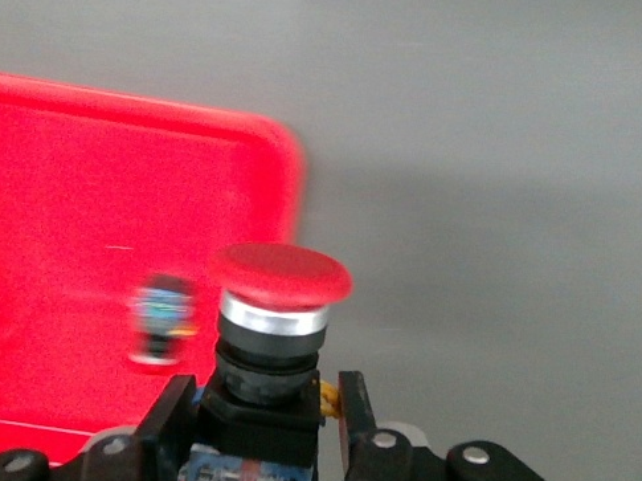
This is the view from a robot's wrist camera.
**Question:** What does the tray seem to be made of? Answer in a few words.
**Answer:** Smooth, shiny plastic

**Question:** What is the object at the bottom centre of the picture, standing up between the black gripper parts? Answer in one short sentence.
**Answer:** It looks like a push button with a rounded red cap, a silver ring and a black body.

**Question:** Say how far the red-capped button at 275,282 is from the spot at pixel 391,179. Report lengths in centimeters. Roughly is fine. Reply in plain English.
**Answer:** Somewhere around 26 cm.

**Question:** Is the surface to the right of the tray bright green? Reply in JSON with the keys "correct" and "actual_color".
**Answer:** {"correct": false, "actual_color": "grey"}

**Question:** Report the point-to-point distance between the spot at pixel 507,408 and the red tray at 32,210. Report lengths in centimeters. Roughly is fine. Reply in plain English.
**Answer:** Approximately 43 cm.

